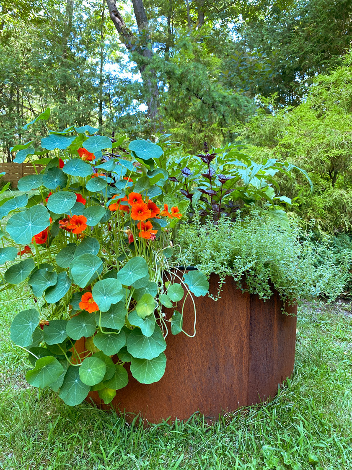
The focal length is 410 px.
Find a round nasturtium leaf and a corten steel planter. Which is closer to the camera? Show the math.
Round nasturtium leaf: at (28, 224), depth: about 97.3 cm
Corten steel planter: at (218, 359), depth: about 109.0 cm
Compare the depths: 97.3 < 109.0
Closer to the camera: round nasturtium leaf
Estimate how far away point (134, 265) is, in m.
0.969
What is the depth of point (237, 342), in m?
1.096
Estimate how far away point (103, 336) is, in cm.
95.3
